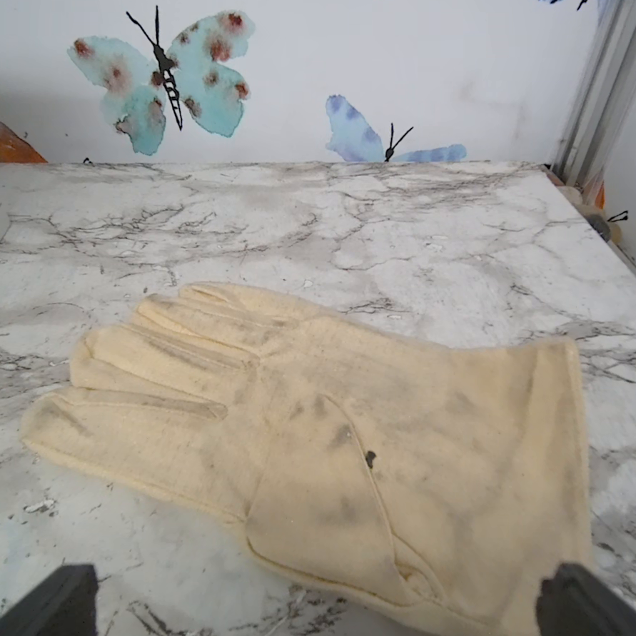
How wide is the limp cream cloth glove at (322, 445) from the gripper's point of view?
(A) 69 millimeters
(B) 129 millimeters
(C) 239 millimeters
(B)

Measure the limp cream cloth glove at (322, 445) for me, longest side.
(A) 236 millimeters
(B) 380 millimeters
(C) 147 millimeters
(A)

